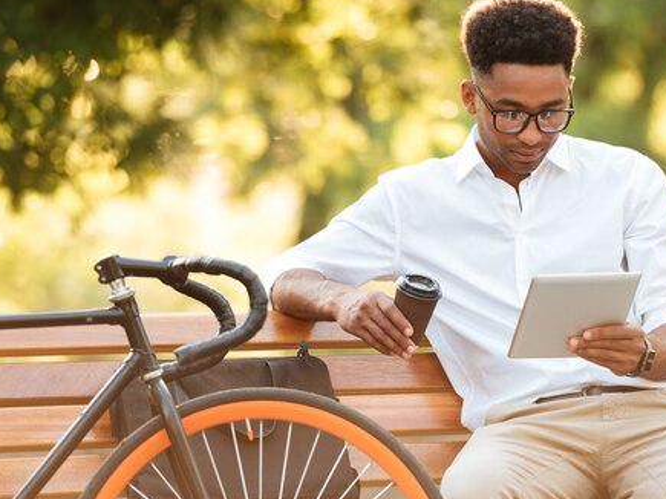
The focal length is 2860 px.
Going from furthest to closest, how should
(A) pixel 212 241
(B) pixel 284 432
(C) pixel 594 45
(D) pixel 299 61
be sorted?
(A) pixel 212 241, (C) pixel 594 45, (D) pixel 299 61, (B) pixel 284 432

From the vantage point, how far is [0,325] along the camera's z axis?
19.3 feet

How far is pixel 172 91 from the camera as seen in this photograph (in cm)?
1305

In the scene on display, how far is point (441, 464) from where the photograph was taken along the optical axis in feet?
23.5

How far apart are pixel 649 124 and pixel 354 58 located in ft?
14.6

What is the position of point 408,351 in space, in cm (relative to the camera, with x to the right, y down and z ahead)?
(17, 23, 653)

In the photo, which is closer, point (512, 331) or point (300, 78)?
point (512, 331)

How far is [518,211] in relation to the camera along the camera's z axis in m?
7.00

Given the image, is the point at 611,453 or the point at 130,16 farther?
the point at 130,16

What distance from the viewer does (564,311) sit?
6.15 metres

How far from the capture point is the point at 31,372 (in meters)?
7.11

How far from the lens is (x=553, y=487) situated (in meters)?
6.63

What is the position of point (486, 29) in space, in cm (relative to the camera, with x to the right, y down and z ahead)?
(37, -54, 699)

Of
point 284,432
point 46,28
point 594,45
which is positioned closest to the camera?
point 284,432

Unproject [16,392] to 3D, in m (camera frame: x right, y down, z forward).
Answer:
(-0.78, 0.35, 7.03)

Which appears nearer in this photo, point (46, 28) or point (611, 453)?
point (611, 453)

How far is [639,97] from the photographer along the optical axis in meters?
19.5

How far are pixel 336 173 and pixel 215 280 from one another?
14.3 feet

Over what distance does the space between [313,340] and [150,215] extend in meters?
23.4

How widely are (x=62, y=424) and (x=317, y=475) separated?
2.84 ft

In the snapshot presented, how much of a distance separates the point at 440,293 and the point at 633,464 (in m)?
0.67

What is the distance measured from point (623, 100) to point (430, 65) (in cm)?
467

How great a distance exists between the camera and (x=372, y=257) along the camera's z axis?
279 inches
